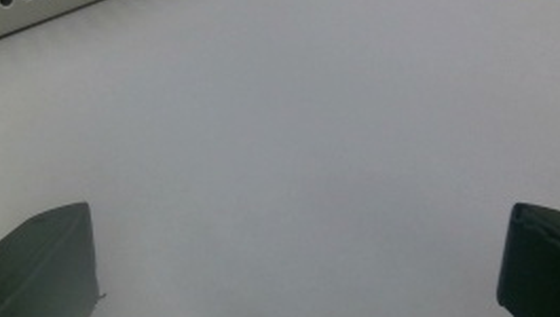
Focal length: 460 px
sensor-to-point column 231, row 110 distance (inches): 9.7
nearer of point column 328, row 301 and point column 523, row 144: point column 328, row 301
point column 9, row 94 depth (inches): 10.5
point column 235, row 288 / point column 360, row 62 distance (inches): 6.5
